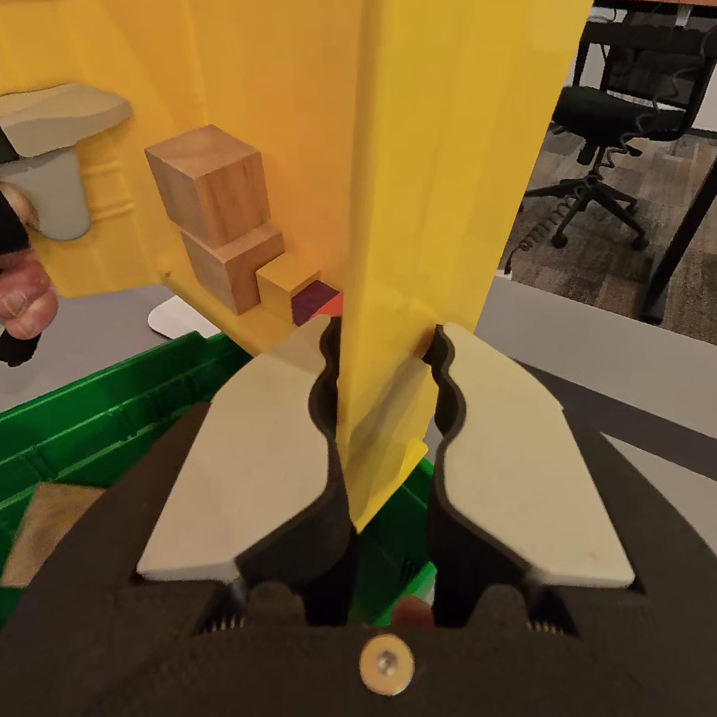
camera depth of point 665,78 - 71.6 inches.
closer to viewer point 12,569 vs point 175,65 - Point 175,65.
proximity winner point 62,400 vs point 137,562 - Point 137,562.
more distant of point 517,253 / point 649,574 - Point 517,253.
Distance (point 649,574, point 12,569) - 11.9 inches.
